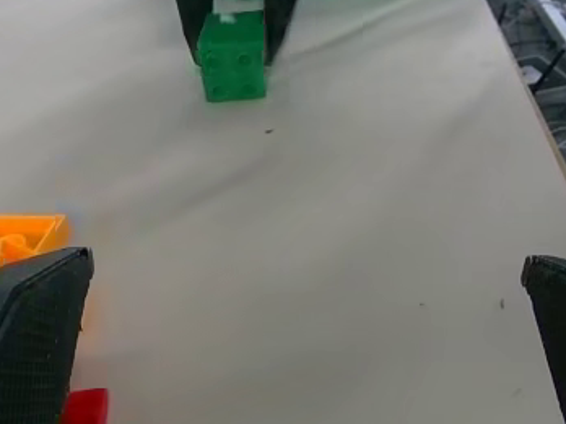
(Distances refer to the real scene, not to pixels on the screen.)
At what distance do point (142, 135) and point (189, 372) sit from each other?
0.17 meters

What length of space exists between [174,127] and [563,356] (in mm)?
269

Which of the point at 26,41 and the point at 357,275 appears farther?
the point at 26,41

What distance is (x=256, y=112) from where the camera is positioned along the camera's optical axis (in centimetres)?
33.6

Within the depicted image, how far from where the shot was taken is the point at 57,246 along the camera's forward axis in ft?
0.81

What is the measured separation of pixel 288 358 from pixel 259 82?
17.8cm

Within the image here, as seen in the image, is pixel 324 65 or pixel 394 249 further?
pixel 324 65

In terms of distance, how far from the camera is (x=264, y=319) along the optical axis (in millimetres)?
215

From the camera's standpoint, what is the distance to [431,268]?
227 millimetres

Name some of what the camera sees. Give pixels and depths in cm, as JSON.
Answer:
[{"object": "block", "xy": [230, 59], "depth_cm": 32.5}]

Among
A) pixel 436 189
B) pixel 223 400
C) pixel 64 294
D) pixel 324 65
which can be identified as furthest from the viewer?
pixel 324 65

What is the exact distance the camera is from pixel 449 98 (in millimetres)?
325

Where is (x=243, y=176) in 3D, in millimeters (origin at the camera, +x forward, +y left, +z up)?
(289, 18, 16)

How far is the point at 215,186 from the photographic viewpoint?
0.936ft

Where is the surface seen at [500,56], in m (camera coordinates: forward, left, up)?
(0.359, -0.119, 0.086)

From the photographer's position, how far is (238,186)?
283 millimetres

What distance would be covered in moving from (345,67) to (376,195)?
126 mm

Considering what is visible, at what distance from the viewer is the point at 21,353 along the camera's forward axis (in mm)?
72
